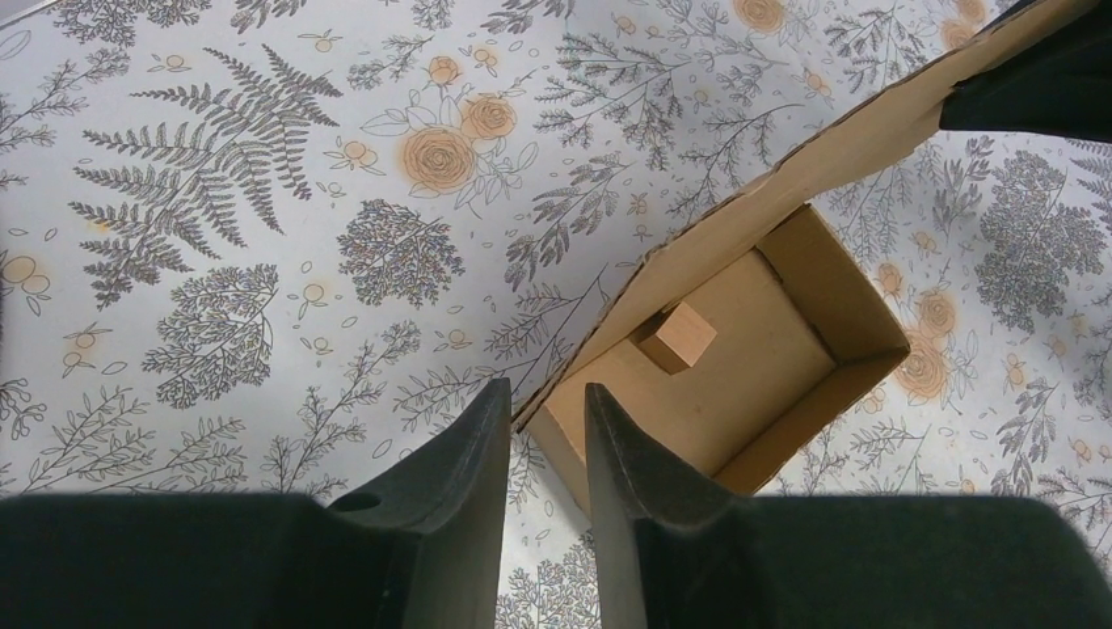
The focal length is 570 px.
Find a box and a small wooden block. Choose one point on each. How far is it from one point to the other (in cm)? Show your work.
Box: pixel (808, 343), depth ≈ 32.7 cm
Small wooden block: pixel (677, 343), depth ≈ 28.0 cm
Offset across the image ≈ 8.7 cm
Depth offset = 32.7 - 28.0 = 4.7 cm
Distance = sqrt(offset across the image^2 + depth offset^2) = sqrt(8.7^2 + 4.7^2) = 9.9 cm
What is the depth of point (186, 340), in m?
0.255
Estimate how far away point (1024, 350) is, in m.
0.372
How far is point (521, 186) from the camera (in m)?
0.316
